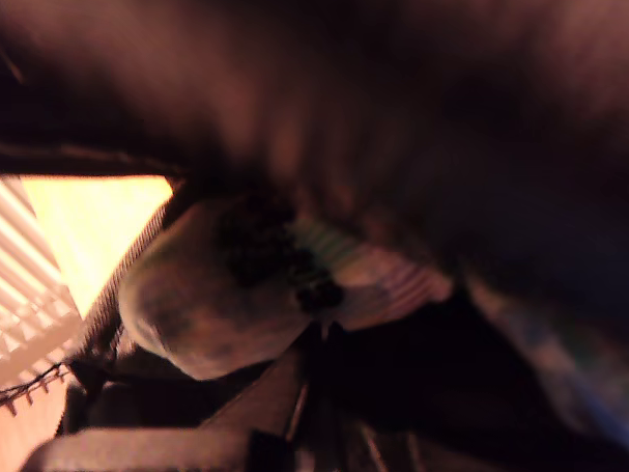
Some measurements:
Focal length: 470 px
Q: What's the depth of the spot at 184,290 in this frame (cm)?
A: The depth is 13.0cm.
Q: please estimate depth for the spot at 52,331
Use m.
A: About 1.127m.
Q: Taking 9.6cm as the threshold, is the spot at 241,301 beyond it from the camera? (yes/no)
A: yes
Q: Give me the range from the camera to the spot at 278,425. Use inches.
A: Close to 3.1in.
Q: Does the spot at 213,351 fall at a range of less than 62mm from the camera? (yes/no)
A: no
